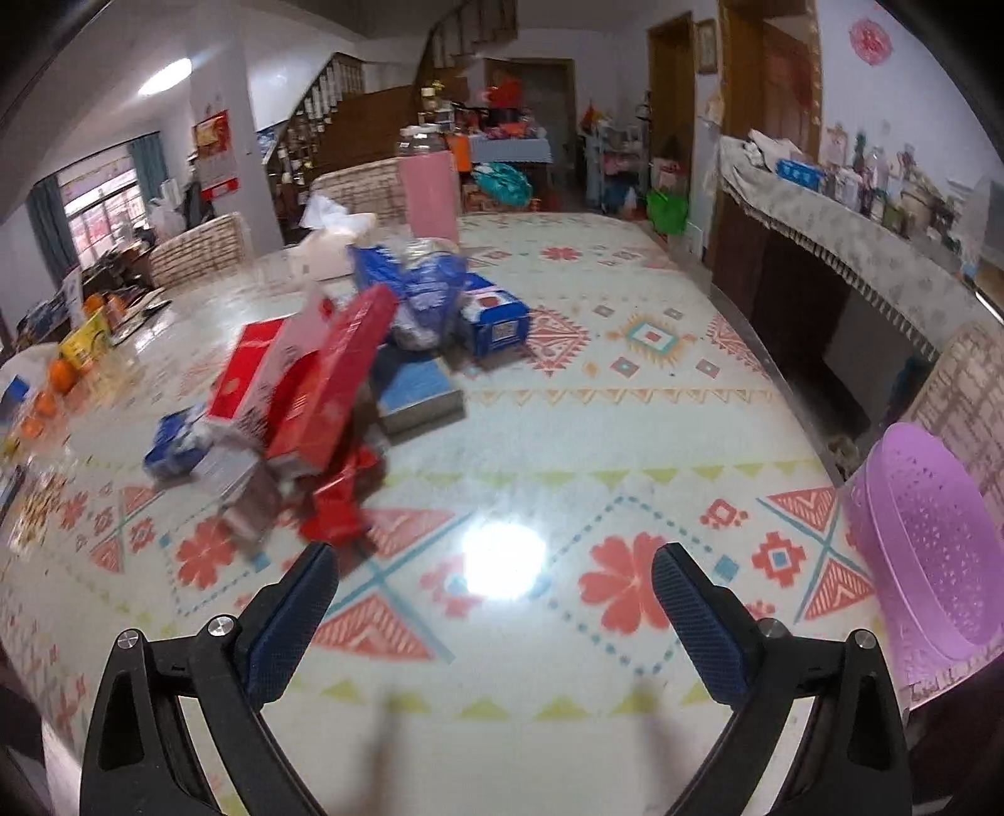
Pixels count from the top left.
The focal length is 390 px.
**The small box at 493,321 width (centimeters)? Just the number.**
5.4

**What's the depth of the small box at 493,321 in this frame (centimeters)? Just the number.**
27.1

